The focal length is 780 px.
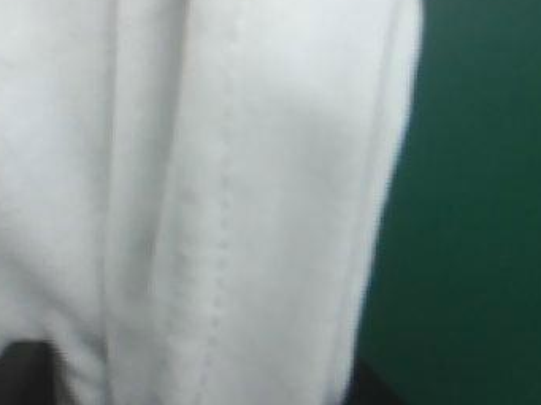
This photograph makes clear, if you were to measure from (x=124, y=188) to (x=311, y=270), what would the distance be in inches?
1.04

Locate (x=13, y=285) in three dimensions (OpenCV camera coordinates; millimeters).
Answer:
(-36, 12, 106)

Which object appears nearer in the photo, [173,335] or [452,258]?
[173,335]

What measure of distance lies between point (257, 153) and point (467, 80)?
0.133ft

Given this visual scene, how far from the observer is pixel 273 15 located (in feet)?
0.281

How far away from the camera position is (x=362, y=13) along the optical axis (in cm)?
8.9

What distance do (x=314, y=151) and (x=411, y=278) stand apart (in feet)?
0.136

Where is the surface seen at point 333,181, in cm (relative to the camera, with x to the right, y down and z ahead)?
(0.7, -0.2, 9.1)

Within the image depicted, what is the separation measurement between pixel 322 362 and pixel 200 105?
0.034 meters

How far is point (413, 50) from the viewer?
0.107 metres

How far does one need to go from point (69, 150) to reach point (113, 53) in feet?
0.046

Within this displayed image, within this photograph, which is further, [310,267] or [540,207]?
[540,207]

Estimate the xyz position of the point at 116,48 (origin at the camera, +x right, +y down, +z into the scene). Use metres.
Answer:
(-0.019, -0.019, 0.097)

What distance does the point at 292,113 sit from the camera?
88 millimetres

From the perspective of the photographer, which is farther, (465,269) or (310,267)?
(465,269)

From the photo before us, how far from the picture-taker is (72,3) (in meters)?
0.097

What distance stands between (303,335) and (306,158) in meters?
0.022

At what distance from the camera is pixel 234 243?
0.092 m

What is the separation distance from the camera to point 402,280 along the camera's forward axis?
124 mm

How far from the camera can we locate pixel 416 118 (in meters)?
0.115

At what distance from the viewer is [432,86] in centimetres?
11.4
